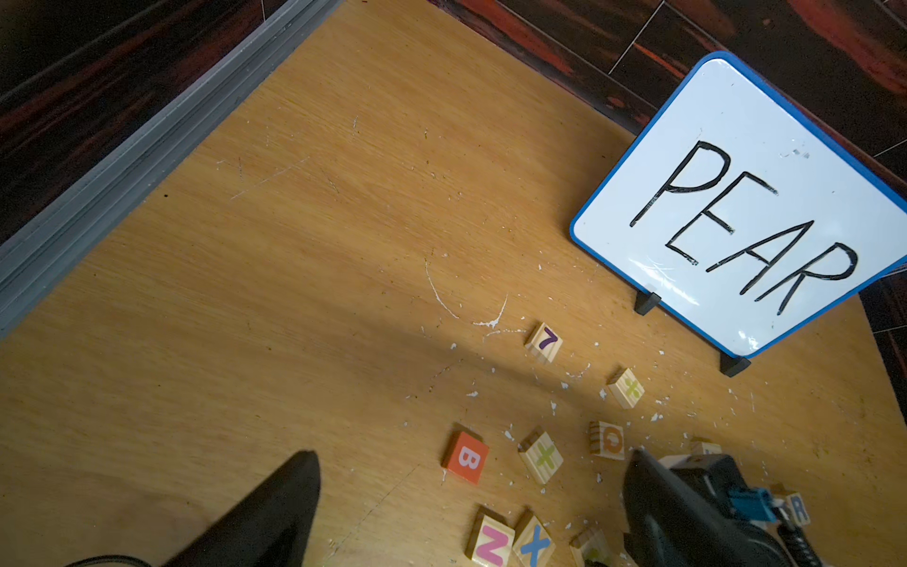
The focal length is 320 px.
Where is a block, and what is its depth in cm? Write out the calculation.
Position in the image: (467, 455)
Edges: (449, 450), (484, 463)
Span in pixels = √((484 - 449)² + (463 - 450)²) = 37 px
Real span ≈ 3.3 cm
Distance from the camera = focal length · real span / span in pixels = 320 · 3.3 / 37 = 28.5 cm
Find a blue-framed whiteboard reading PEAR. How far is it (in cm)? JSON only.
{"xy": [738, 217], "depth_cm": 35.4}
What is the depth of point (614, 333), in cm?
39.1
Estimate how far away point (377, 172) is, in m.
0.353
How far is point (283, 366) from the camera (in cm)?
25.3
